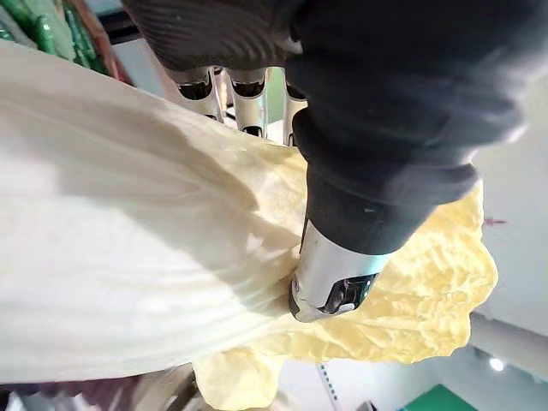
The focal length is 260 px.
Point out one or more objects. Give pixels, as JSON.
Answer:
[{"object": "pale cabbage", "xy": [129, 266]}]

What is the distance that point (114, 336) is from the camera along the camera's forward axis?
105mm

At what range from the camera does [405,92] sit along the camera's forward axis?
0.151 ft

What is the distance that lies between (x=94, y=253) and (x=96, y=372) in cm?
5.3

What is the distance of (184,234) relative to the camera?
0.106m

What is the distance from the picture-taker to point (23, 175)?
103 millimetres

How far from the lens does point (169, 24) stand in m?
0.073

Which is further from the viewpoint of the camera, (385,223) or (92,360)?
(92,360)

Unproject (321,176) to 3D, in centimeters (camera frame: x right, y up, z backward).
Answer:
(1.1, 1.0, -6.8)

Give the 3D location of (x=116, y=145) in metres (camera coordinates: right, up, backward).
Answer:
(-0.072, 0.030, -0.113)

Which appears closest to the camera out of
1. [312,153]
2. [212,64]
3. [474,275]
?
[312,153]

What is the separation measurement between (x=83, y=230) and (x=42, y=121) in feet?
0.169

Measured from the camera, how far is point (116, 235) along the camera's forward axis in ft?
0.344

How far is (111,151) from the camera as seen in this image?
11.2 centimetres

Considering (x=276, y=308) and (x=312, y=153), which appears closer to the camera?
(x=312, y=153)

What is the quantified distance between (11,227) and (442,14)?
0.145m

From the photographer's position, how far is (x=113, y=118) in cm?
11.3

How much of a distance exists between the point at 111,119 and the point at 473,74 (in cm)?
12.9
